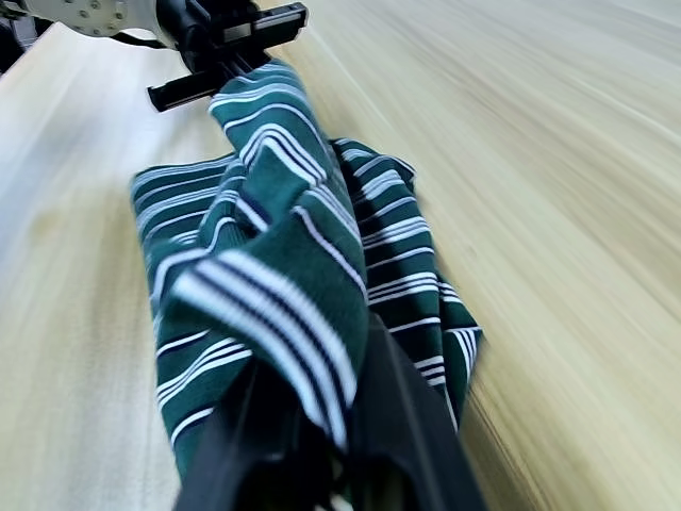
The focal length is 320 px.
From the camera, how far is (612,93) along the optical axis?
0.945 ft

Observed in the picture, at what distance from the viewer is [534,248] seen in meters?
0.19

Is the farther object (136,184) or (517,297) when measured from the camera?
(136,184)

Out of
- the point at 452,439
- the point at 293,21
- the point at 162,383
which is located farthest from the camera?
the point at 293,21

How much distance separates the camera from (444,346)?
141 millimetres

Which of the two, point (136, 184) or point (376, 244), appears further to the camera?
point (136, 184)

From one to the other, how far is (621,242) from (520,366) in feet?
0.36

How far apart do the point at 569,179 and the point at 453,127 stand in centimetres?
9.9

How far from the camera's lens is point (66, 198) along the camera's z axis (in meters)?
0.26

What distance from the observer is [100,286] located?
0.20 metres

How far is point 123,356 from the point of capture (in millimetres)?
173

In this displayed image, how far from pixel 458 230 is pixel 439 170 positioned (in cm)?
6.1

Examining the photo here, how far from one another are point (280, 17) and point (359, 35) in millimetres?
210

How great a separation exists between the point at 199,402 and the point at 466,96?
1.078ft

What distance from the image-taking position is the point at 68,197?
25.7cm

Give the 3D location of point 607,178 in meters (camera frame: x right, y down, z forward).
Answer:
(0.185, -0.068, 0.222)

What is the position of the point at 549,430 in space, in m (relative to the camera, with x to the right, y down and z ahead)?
(0.088, 0.064, 0.135)

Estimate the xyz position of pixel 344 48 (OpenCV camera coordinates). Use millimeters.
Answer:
(7, -275, 390)

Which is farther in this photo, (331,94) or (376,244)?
(331,94)

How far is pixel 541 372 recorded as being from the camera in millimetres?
150

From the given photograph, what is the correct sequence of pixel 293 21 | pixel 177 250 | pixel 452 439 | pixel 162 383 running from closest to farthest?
pixel 452 439 → pixel 162 383 → pixel 177 250 → pixel 293 21

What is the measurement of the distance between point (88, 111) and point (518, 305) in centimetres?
44.6

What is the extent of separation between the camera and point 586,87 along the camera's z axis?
29.6cm
